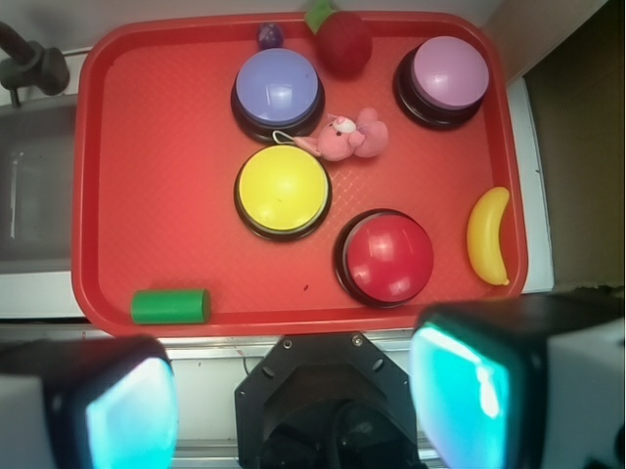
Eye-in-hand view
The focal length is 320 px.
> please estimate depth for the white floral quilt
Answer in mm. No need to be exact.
I can't spot any white floral quilt.
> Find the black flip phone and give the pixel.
I don't see the black flip phone anywhere in the frame.
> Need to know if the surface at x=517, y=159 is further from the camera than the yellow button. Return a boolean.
true
